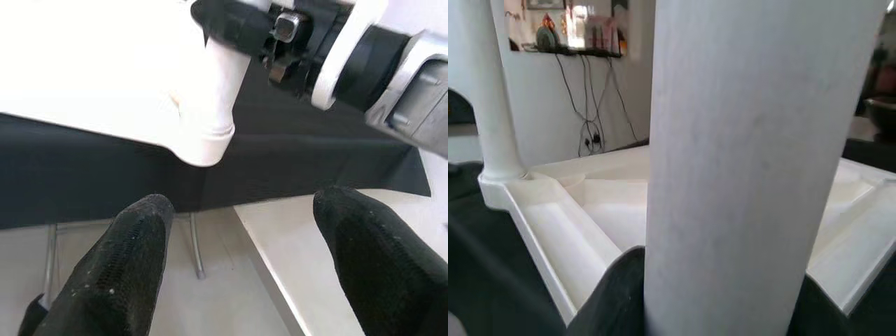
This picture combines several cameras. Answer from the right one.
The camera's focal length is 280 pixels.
(1) Pixel (497, 139) vs the thick white leg seen at (749, 161): is the first one nearer the camera?
Solution: No.
(2) Pixel (554, 213) vs pixel (808, 321): is the first one nearer the camera?
Solution: No.
(3) If I drew a straight line from the thick white leg seen at (749, 161) to pixel (701, 127), how long would it be in cm?
Solution: About 1.1 centimeters.
